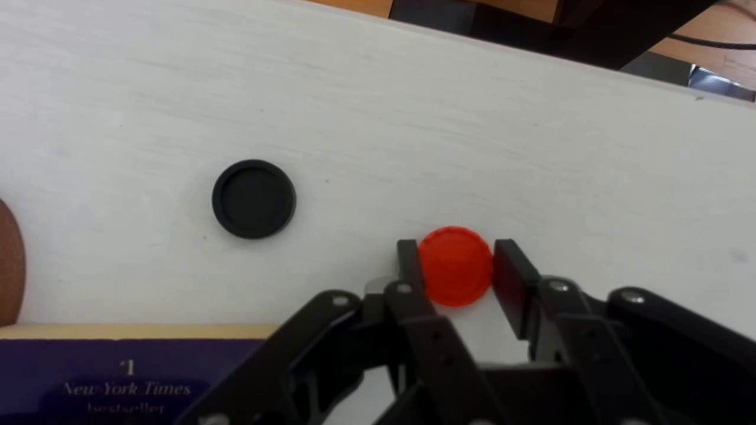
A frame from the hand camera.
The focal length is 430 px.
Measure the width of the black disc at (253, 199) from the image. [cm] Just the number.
3.2
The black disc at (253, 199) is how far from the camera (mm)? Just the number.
171
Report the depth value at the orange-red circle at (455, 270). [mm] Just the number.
167
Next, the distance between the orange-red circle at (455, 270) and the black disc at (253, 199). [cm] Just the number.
8.3
